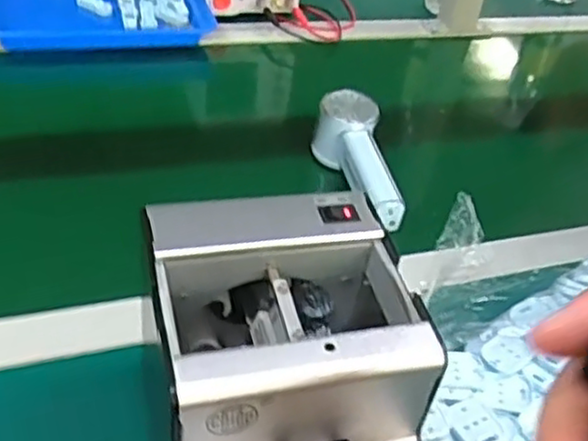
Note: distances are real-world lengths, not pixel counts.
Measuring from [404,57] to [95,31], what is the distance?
470 mm

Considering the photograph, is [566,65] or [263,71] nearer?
[263,71]

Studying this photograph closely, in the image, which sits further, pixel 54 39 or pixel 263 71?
pixel 263 71

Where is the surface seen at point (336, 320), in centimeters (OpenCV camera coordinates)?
(2.5, 5.9, 41.6)

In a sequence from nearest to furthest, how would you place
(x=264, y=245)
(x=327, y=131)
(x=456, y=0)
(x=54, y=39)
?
(x=264, y=245)
(x=327, y=131)
(x=54, y=39)
(x=456, y=0)

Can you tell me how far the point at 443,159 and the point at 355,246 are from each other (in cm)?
78.5

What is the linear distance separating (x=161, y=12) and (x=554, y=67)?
0.680m

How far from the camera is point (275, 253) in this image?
0.374 metres

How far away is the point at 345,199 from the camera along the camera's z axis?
0.396 metres

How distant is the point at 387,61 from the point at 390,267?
794 mm

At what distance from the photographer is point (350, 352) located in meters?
0.318

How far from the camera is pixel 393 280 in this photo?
36.2cm

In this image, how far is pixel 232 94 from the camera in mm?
1021

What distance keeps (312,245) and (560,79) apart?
0.965m

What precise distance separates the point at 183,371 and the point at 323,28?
0.721m

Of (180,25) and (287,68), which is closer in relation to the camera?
(180,25)

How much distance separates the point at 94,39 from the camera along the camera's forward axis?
33.41 inches

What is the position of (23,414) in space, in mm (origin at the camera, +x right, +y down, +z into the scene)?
(-182, 130, 488)

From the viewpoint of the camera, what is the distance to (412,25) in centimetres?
101.2

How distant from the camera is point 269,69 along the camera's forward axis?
3.327 feet

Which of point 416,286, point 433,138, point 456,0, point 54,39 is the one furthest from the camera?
point 433,138

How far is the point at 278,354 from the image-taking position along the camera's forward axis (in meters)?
0.313

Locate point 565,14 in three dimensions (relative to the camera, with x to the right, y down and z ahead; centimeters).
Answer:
(47.0, -35.6, 121.3)
